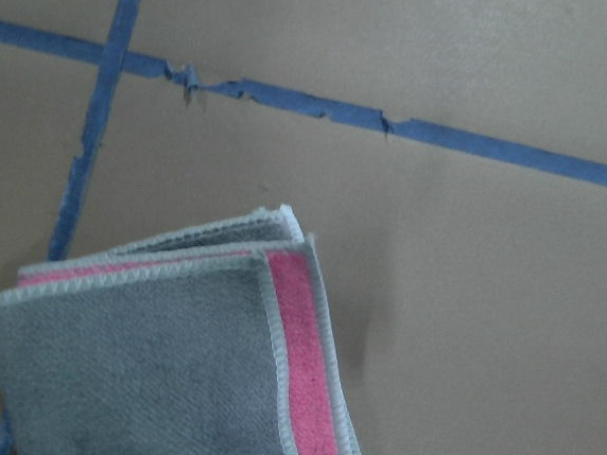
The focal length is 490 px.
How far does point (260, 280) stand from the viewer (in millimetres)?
207

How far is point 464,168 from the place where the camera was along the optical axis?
0.753ft

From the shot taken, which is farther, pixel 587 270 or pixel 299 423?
pixel 587 270

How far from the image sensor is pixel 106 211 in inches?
8.65

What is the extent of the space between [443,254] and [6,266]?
0.632 ft

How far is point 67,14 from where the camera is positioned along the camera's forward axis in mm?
229

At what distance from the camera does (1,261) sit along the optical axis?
21.4 centimetres

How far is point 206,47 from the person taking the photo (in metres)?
0.230

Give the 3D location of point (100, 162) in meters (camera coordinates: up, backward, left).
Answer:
(0.029, -0.222, 0.091)

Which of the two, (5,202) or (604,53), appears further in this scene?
(604,53)

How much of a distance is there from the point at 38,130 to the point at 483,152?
0.668 feet

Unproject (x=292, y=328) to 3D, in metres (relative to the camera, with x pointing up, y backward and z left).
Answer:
(-0.043, -0.210, 0.005)

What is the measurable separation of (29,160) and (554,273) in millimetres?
243

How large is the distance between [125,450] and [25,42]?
0.610ft

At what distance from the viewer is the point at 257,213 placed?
0.221m

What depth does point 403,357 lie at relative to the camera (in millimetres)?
220

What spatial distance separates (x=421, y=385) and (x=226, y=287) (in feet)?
0.318

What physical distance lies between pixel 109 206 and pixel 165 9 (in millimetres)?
96

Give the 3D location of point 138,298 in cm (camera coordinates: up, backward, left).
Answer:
(-3.0, -20.5, 6.8)

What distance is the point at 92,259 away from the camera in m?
0.212

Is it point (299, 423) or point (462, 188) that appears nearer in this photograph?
point (299, 423)
